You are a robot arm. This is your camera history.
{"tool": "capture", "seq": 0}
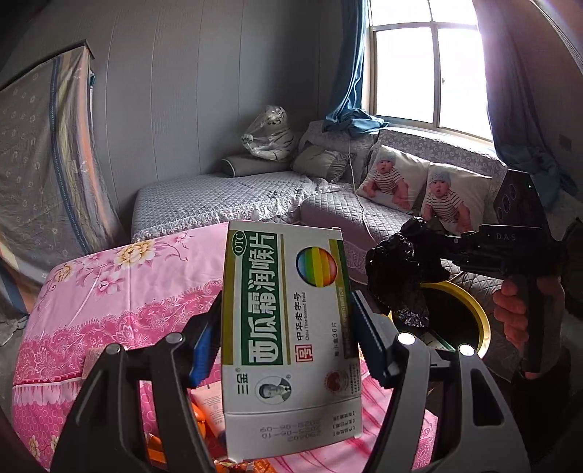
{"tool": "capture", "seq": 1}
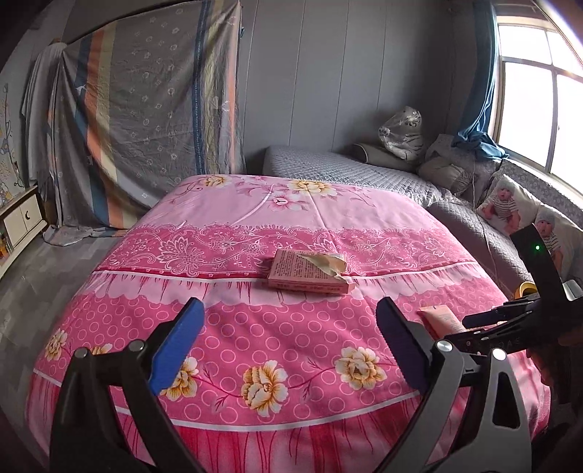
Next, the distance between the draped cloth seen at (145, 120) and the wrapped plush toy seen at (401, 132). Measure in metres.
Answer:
1.99 meters
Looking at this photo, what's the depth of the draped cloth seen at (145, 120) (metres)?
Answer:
1.06 meters
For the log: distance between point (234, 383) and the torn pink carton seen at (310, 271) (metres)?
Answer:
0.16 meters
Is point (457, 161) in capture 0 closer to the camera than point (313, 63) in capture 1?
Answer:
yes
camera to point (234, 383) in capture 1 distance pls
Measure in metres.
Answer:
0.16 meters
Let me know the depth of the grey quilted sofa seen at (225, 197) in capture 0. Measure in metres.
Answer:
1.26 meters
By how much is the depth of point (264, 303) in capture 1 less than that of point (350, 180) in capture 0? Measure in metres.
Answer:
1.35 meters
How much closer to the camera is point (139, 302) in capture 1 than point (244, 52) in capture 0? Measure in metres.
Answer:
1.31 meters
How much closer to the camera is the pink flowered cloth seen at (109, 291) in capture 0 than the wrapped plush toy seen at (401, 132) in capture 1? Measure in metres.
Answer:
1.29 meters
